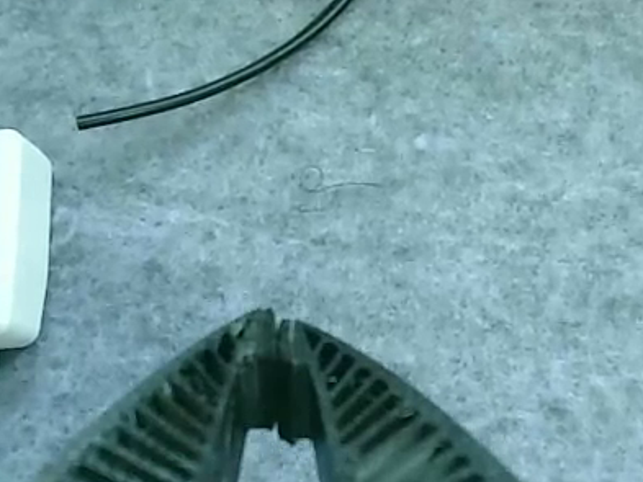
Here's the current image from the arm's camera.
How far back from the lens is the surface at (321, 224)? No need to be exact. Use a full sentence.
From the look of it, the surface at (321, 224) is 185 mm from the camera.
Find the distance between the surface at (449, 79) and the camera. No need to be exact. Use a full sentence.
The distance from the camera to the surface at (449, 79) is 200 mm.
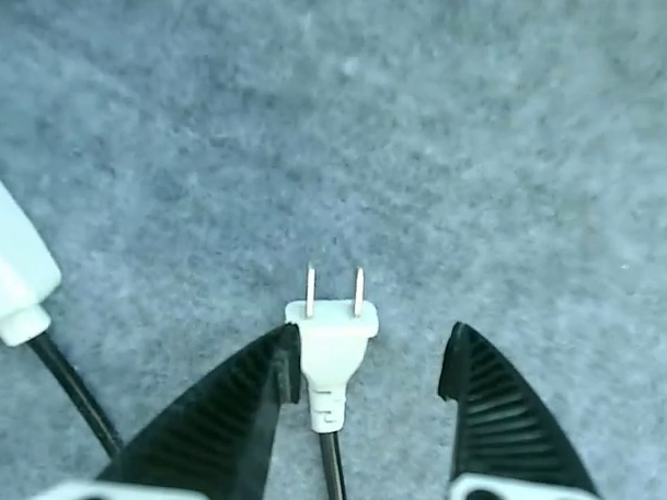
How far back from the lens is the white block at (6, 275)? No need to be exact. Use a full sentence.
From the look of it, the white block at (6, 275) is 113 mm from the camera.
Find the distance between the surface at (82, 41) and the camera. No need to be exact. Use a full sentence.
The distance from the camera to the surface at (82, 41) is 114 mm.
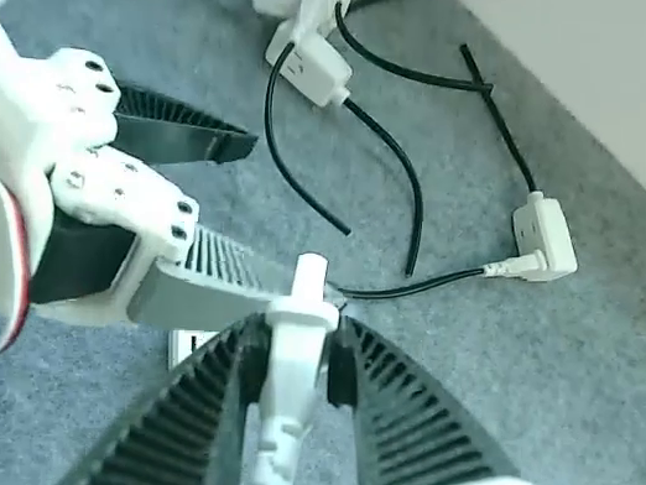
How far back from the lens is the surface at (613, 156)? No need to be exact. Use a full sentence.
From the look of it, the surface at (613, 156) is 440 mm from the camera.
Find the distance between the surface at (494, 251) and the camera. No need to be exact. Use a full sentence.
The distance from the camera to the surface at (494, 251) is 357 mm.
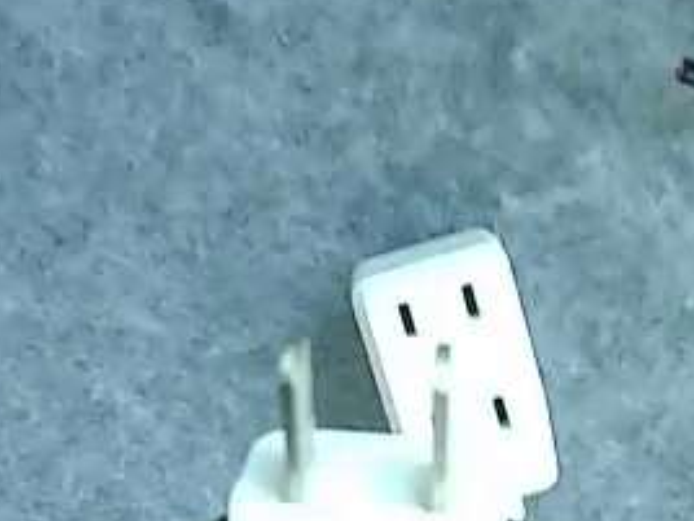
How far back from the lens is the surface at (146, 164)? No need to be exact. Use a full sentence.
From the look of it, the surface at (146, 164) is 227 mm from the camera.
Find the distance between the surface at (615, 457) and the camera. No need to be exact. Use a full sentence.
The distance from the camera to the surface at (615, 457) is 232 mm.
